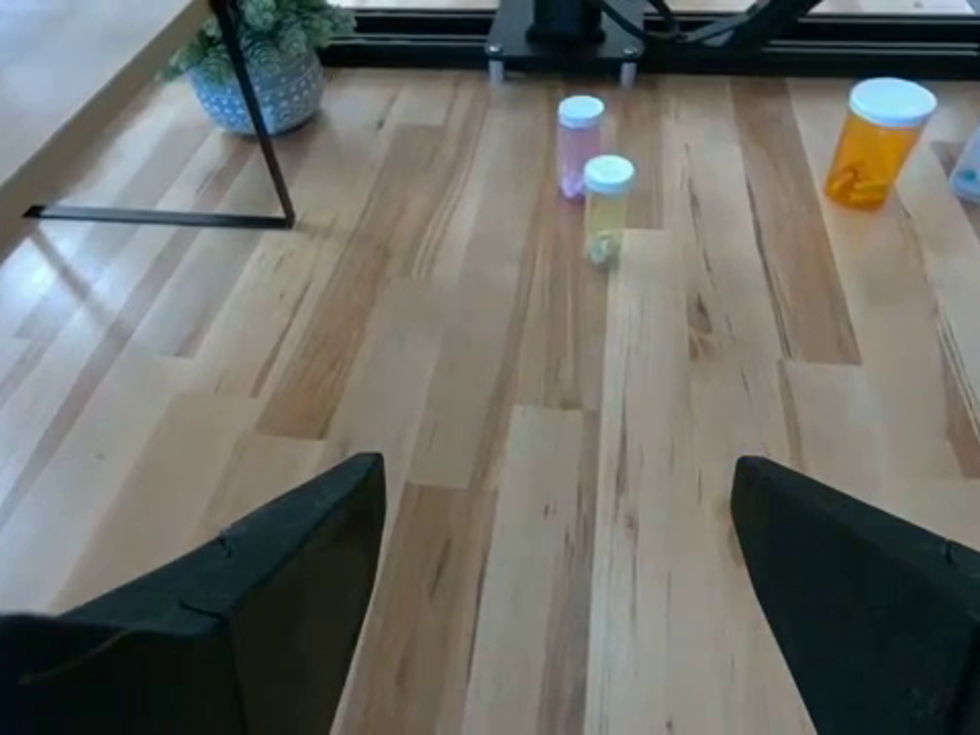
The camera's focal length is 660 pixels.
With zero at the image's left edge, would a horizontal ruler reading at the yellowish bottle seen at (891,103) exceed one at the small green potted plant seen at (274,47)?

Yes.

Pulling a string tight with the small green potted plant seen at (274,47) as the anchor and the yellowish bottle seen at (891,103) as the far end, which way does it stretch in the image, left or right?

Right.

